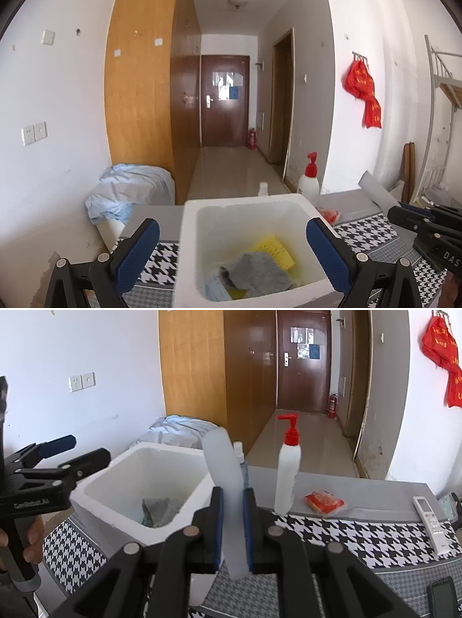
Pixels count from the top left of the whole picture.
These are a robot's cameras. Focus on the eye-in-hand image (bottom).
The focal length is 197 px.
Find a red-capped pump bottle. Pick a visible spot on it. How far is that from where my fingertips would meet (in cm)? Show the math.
Where the fingertips would meet: pixel (234, 496), depth ≈ 12.9 cm
Red-capped pump bottle: pixel (288, 465), depth ≈ 32.6 cm
Ahead = object depth - fingertip depth = 32.6 - 12.9 = 19.7 cm
Right of the fingertips ≈ 9.5 cm
Down from the fingertips ≈ 0.2 cm
Total distance = √(ahead² + right² + down²) = √(19.7² + 9.5² + 0.2²) = 21.9 cm
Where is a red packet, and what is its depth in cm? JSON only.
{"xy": [325, 501], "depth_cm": 36.1}
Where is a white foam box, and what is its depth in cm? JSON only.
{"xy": [113, 512], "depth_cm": 16.4}
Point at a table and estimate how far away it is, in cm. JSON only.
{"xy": [377, 493], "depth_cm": 38.5}
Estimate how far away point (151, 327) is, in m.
1.274
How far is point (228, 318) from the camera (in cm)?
125.1
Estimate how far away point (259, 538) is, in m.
0.077
